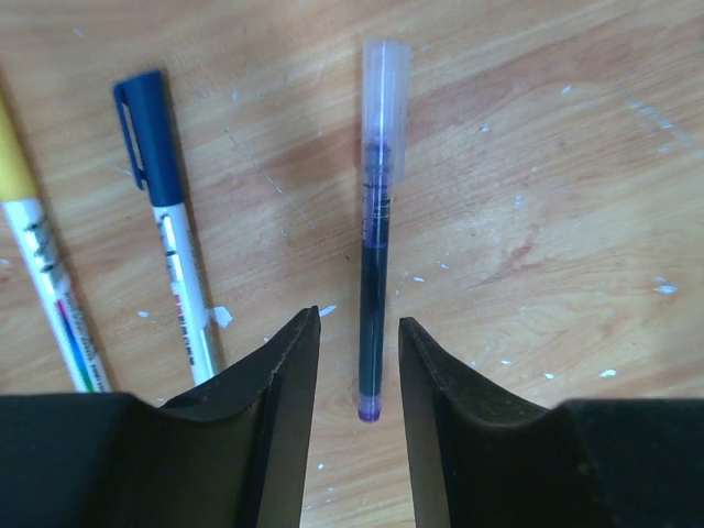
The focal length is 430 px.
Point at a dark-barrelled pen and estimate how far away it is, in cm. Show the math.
Pixel: (373, 297)
Opposite edges: (376, 419), (387, 41)
Size in the image = √((387 - 376)² + (419 - 41)²) = 378 px
Real size ≈ 14.1 cm
Depth = focal length · real size / size in the image = 430 · 14.1 / 378 = 16.0 cm
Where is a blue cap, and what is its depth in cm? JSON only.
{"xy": [151, 138], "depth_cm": 13.3}
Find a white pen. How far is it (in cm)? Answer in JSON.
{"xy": [187, 286], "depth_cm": 15.2}
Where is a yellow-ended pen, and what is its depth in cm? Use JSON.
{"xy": [39, 253], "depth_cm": 14.5}
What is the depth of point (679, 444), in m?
0.031
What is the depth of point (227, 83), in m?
0.138
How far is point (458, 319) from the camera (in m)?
0.172
